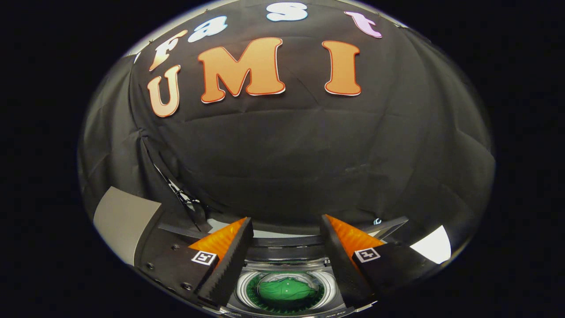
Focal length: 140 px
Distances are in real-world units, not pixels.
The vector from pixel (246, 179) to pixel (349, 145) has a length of 60.3 centimeters.
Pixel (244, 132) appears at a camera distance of 64.5 centimeters.
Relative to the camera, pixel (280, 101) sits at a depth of 57.0 centimeters.
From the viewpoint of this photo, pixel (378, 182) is 75.4 centimeters away.
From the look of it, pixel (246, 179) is 79.8 centimeters from the camera.
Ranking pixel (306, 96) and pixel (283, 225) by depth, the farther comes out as pixel (283, 225).
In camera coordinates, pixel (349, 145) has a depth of 66.8 centimeters.
